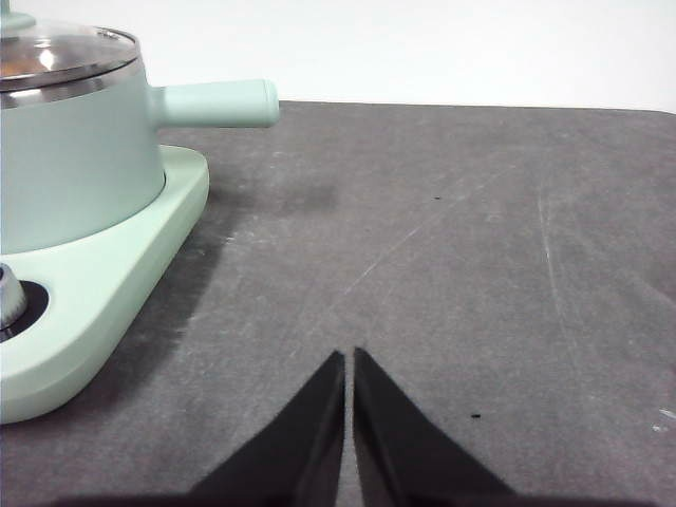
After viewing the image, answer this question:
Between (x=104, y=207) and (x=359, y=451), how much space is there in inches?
9.42

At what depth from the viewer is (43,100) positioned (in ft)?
0.783

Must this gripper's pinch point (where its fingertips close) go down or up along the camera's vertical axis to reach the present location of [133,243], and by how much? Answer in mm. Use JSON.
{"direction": "up", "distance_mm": 35}

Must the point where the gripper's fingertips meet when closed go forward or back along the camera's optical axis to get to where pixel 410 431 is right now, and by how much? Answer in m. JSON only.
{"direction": "back", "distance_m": 0.041}

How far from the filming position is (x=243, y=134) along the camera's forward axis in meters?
0.582

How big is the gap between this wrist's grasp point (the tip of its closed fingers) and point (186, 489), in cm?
13.9

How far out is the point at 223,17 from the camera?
0.646 meters

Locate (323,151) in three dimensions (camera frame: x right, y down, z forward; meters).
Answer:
(-0.026, -0.114, 0.541)

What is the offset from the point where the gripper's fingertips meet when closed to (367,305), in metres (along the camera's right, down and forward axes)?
(0.013, 0.007, 0.198)

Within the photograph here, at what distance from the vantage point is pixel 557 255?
0.374 m

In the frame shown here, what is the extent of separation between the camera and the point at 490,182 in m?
0.480

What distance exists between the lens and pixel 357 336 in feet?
0.973

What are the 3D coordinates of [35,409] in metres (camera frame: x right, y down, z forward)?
(-0.140, 0.071, 0.214)

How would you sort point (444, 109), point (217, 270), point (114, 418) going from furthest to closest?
point (444, 109) → point (217, 270) → point (114, 418)

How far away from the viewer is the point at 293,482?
6.9 cm

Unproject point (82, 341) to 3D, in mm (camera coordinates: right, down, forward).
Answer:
(-121, 41, 221)

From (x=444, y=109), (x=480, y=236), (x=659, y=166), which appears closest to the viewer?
(x=480, y=236)

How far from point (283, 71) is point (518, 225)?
0.427 metres

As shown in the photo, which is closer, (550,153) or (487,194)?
(487,194)

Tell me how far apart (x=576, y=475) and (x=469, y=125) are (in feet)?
1.586

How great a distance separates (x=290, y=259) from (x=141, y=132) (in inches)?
5.30

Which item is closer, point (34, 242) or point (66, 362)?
point (66, 362)

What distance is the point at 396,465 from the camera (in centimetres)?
7.3

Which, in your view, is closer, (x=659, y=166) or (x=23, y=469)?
(x=23, y=469)

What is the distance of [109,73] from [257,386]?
0.191 meters

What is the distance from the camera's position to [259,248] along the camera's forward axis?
1.231ft
